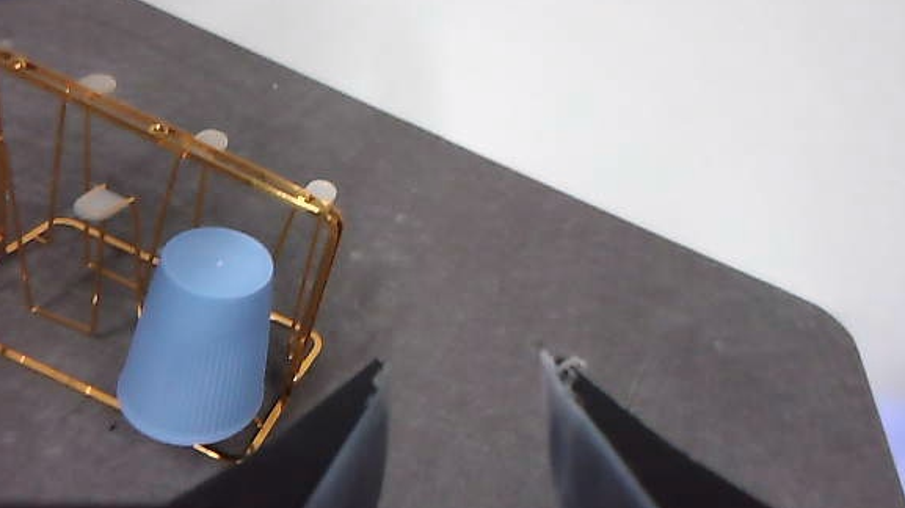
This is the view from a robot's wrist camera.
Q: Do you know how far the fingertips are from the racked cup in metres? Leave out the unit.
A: 0.271
